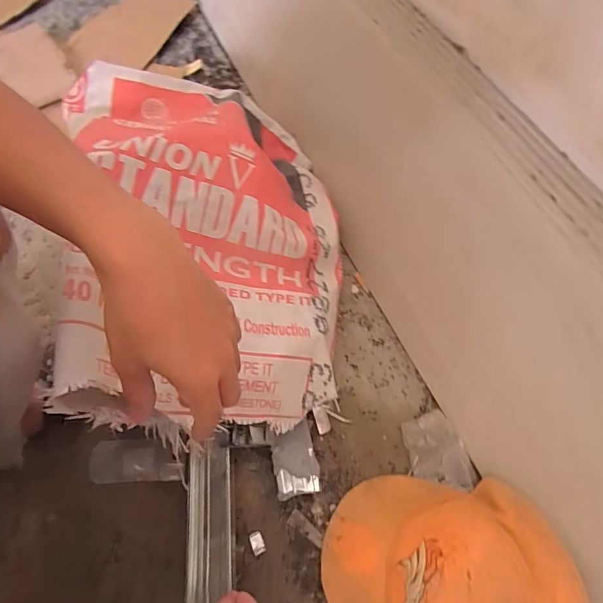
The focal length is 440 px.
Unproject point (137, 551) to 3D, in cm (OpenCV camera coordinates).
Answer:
(-19.3, 29.4, 52.1)

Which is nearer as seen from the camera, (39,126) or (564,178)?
(39,126)

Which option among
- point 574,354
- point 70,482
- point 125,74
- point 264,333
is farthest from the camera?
point 125,74

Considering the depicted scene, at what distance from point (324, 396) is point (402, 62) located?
1.398 ft

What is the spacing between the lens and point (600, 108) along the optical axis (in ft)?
1.26

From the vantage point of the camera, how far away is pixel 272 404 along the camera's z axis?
49.1 cm

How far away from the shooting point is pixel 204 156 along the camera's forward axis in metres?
0.52

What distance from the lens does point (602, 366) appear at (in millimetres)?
394

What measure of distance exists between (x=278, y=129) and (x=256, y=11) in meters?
0.35

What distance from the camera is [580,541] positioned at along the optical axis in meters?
0.44

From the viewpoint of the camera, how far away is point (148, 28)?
0.97 meters

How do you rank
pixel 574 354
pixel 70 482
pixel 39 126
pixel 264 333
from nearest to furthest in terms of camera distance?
pixel 39 126 < pixel 574 354 < pixel 264 333 < pixel 70 482

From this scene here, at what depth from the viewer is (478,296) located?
19.73 inches

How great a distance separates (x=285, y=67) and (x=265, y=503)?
745 mm

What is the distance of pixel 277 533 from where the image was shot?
514 millimetres

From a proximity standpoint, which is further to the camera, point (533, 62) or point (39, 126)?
point (533, 62)

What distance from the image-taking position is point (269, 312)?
0.51m

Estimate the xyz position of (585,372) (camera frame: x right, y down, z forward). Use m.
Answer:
(0.258, 0.064, 0.411)

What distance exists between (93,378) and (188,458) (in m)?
0.17

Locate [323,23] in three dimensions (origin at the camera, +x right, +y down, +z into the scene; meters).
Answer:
(0.035, -0.443, 0.698)

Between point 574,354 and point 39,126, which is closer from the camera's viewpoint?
point 39,126

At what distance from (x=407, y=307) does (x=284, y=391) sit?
0.21 meters

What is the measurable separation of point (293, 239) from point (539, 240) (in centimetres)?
27.2
